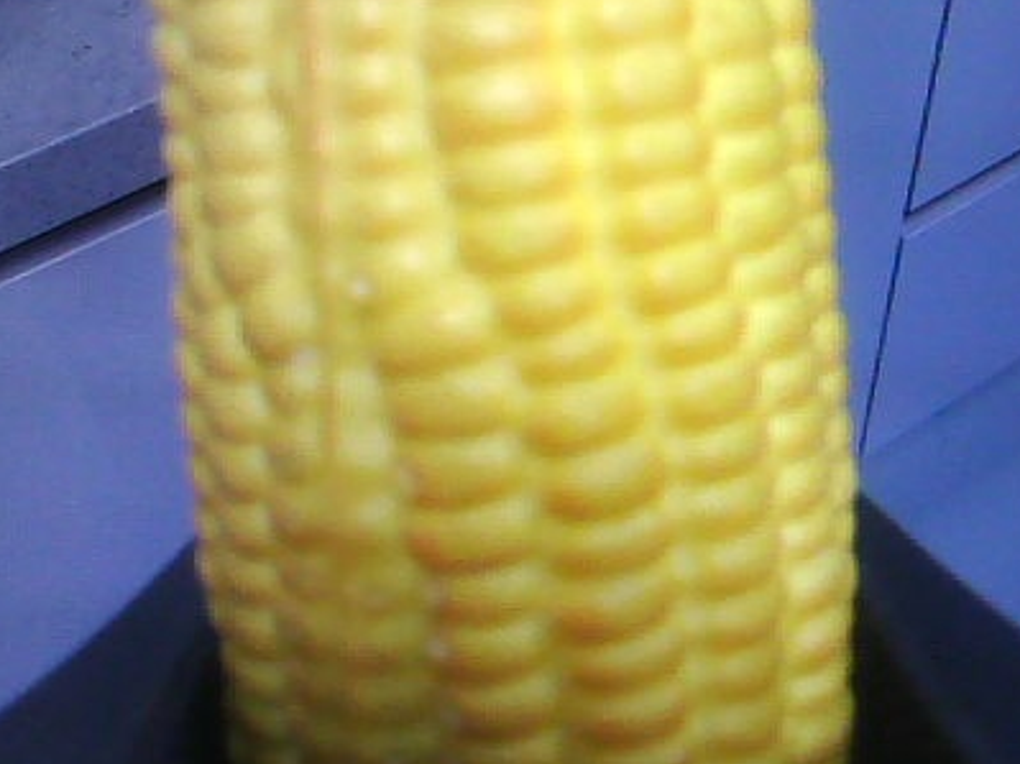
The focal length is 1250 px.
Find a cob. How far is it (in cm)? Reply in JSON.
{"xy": [515, 351], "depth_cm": 7.7}
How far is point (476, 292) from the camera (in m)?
0.076
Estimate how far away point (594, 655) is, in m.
0.081
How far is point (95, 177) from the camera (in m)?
0.549
